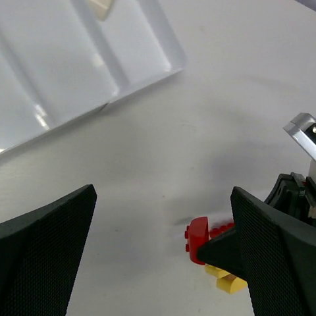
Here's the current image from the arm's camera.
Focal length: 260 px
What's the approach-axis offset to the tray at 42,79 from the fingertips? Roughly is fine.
about 0.17 m

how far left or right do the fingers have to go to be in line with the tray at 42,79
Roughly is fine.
left 0.14 m

